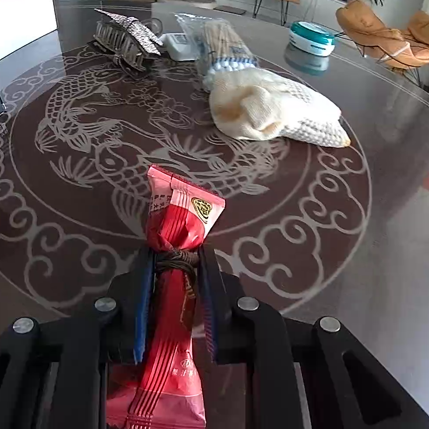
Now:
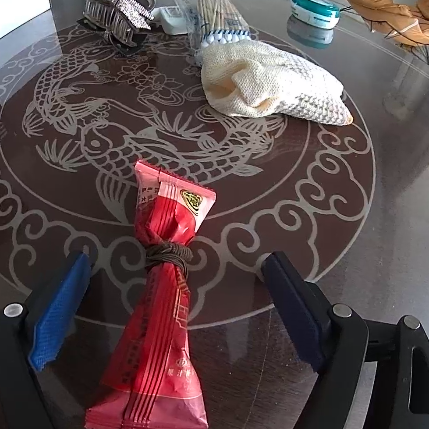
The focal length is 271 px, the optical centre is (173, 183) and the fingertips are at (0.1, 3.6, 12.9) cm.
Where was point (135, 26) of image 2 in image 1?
[146, 51]
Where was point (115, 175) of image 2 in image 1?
[130, 192]
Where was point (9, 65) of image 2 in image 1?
[18, 82]
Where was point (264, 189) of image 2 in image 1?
[271, 206]
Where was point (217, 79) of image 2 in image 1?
[225, 104]
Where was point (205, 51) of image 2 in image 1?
[214, 77]
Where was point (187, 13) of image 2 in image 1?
[193, 40]
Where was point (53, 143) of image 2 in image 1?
[67, 160]
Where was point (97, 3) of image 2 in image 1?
[108, 27]
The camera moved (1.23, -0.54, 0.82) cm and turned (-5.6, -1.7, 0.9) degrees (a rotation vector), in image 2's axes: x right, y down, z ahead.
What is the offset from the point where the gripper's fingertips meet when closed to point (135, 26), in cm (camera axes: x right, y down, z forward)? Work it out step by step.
In image 1: (146, 51)
Lens distortion: too large to triangulate
Depth by eye ≈ 19.7 cm
Right of the camera ≈ -3.2 cm
Down from the camera ≈ -13.1 cm
Offset = (right, down, depth) - fingertips = (-3.2, -13.1, 19.7) - (0.1, 3.6, 12.9) = (-3.3, -16.7, 6.8) cm
Between the fingers? no
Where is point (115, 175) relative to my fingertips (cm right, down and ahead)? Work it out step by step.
In image 1: (130, 192)
Lens distortion: small
Without the rotation = (130, 192) rotated by (5.6, 1.7, -0.9) degrees = (138, 166)
Disparity in x = 138 - 115 = 23 px
Pixels from centre = 138 - 173 = -35 px
Depth = (focal length * move right - pixels from centre * move ahead) / disparity = (271 * 1.23 - (-35) * 0.82) / 23 = (333.33 - (-28.7)) / 23 = 362.03 / 23 = 15.7 cm
Right of the camera = (x - centre x) * depth / focal length = (115 - 173) * 15.7 / 271 = -3.4 cm
Down from the camera = (y - centre y) * depth / focal length = (175 - 183) * 15.7 / 271 = -0.5 cm
Offset = (right, down, depth) - fingertips = (-3.4, -0.5, 15.7) - (0.1, 3.6, 12.9) = (-3.5, -4.1, 2.8) cm
Between the fingers? no
